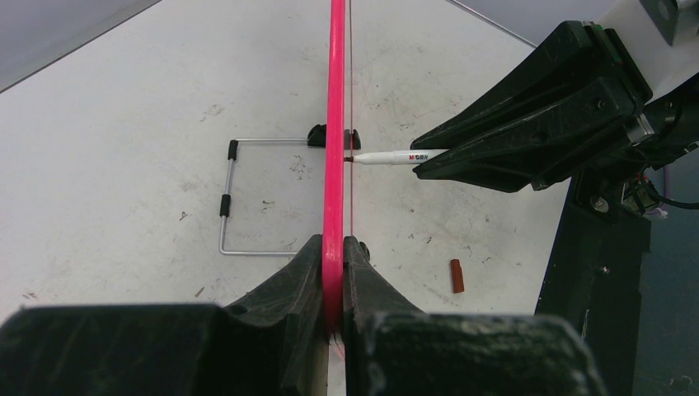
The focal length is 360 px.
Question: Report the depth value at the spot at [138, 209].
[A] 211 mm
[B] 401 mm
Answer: B

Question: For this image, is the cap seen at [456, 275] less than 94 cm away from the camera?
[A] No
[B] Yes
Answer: B

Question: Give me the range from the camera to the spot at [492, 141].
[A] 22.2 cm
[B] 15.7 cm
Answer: A

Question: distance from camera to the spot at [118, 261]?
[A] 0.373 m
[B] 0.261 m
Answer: A

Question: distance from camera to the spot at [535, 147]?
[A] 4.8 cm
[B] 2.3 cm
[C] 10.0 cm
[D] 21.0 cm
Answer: D

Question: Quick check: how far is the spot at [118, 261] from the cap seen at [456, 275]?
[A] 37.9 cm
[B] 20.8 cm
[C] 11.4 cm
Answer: A

